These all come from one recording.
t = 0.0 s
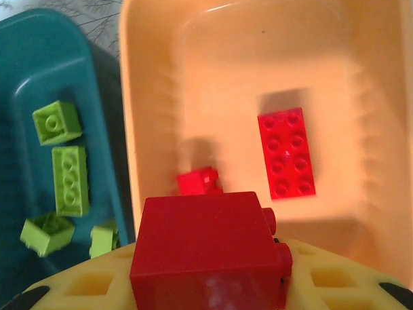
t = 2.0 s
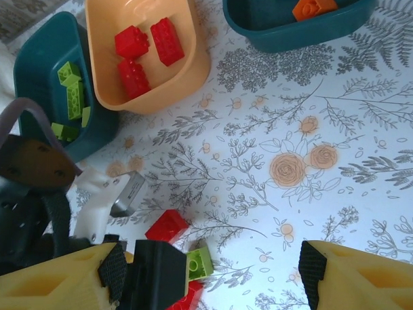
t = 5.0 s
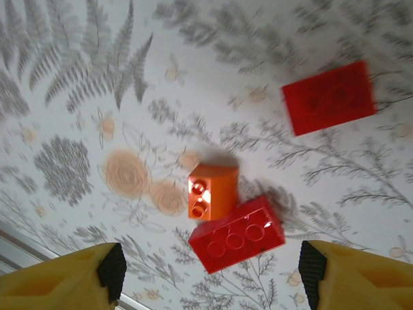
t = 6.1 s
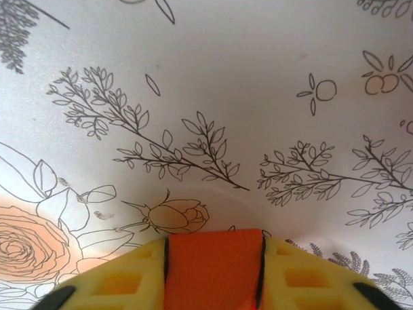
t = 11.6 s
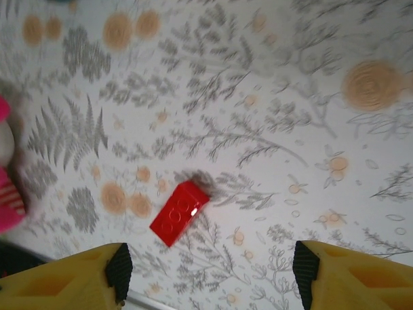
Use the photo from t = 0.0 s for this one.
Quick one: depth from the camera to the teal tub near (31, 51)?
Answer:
9.2 in.
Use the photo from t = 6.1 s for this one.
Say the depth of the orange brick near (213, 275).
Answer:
3.5 in.
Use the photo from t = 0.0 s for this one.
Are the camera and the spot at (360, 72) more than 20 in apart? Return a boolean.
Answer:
False
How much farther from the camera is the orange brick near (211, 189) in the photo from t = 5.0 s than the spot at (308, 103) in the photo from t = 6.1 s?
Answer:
4.2 in.
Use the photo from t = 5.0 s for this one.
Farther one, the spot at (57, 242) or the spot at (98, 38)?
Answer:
The spot at (57, 242).
